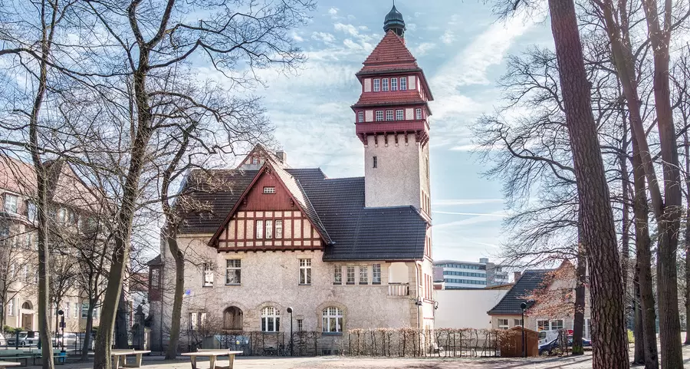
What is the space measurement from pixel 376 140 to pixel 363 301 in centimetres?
1013

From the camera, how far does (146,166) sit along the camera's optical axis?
1647 centimetres

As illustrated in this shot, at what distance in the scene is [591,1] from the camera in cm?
1577

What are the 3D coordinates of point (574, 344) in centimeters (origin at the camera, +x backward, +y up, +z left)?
(-3238, -704, -1014)

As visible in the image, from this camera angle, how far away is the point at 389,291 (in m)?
39.7

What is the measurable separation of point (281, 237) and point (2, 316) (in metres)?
19.3

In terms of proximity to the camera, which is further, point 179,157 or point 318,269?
point 318,269

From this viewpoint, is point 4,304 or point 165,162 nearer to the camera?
point 165,162

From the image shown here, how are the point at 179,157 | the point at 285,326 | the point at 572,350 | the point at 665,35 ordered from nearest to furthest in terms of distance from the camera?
the point at 665,35
the point at 179,157
the point at 572,350
the point at 285,326

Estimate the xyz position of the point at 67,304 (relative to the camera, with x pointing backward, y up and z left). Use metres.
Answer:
(-62.03, -10.12, 23.51)

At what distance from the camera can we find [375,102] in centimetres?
4400

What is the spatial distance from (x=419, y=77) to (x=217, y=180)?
2096 cm

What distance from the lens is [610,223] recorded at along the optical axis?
9.73 meters

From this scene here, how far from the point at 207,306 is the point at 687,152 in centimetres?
2815

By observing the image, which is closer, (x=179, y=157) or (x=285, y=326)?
(x=179, y=157)

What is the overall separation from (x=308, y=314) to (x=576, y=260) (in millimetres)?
17530

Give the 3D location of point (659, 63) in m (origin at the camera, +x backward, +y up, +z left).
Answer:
(-15.41, 2.55, -6.61)

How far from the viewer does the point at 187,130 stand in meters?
16.0

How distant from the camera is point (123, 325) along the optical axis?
37781 mm

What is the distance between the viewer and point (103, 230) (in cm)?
2375

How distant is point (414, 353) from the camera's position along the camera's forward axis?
34.6 m

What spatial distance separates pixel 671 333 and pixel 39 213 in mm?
12424

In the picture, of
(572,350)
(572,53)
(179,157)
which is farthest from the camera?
(572,350)
